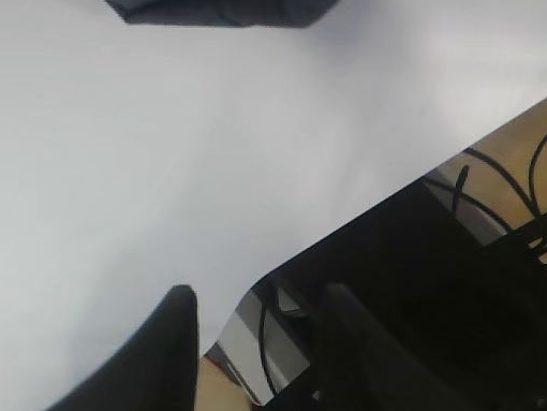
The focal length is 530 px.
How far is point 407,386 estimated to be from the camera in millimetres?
80

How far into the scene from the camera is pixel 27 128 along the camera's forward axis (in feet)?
0.751

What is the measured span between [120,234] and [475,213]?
44.6 centimetres

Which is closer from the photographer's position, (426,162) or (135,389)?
(135,389)

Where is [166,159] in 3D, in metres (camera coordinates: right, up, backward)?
(-0.052, 0.023, -0.256)

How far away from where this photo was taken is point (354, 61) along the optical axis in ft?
0.890

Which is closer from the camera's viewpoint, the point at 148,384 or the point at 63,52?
the point at 148,384

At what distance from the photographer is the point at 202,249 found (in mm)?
283

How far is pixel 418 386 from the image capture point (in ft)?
0.265

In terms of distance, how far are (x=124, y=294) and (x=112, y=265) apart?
1.9 cm

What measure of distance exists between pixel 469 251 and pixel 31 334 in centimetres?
43.5

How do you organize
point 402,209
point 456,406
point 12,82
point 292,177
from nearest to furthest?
point 456,406
point 12,82
point 292,177
point 402,209

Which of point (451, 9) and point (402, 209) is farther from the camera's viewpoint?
point (402, 209)

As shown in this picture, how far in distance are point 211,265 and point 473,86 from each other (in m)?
0.179

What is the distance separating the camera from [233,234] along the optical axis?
0.287 meters

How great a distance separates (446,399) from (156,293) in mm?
225

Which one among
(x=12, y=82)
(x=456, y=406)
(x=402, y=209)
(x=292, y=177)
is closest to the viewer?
(x=456, y=406)

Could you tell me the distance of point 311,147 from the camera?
28.2 cm

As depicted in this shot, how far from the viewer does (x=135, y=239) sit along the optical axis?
0.877ft

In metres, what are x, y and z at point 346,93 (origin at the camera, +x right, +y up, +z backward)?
(0.038, 0.059, -0.277)

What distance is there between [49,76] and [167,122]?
2.18 inches

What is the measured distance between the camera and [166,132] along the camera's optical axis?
0.824 ft

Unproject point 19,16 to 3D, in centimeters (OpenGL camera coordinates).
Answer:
(-10.4, 7.7, -21.1)
